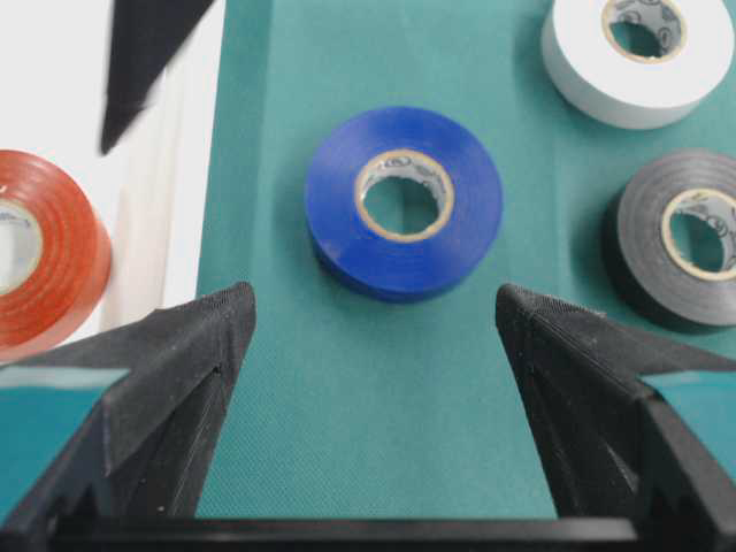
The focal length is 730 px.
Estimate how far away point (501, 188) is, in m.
0.27
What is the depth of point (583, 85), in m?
0.29
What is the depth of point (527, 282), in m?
0.28
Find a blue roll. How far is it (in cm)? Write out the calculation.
Position in the image: (401, 270)
Endpoints: (305, 204), (501, 204)
Size in the image = 501 - 305 = 196 px
Physical size ~ 7.3 cm
Distance = focal length * physical size / size in the image = 730 * 7.3 / 196 = 27.2 cm
